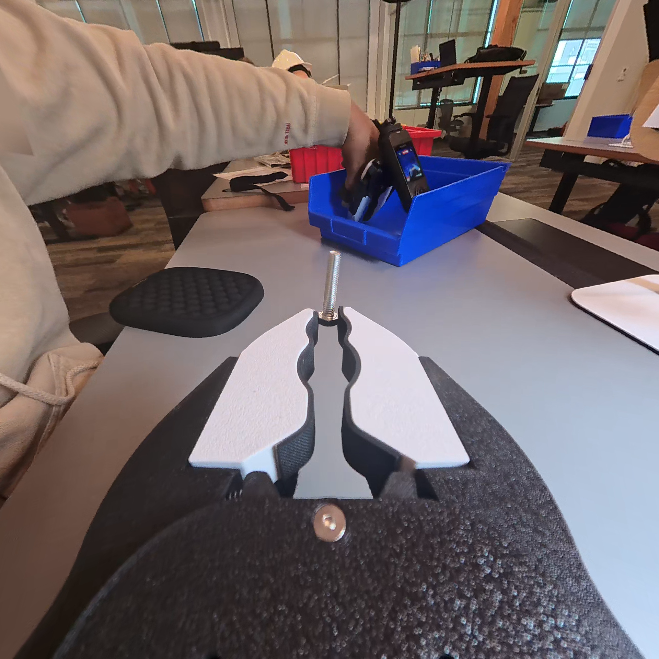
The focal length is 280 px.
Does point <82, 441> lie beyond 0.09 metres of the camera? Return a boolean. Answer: true
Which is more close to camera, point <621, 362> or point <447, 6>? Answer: point <621, 362>
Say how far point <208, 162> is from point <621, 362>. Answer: 0.538 metres
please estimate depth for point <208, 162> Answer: 0.399 metres
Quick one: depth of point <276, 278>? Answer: 0.407 metres
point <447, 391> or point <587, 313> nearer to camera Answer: point <447, 391>
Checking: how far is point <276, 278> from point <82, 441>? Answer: 0.276 metres
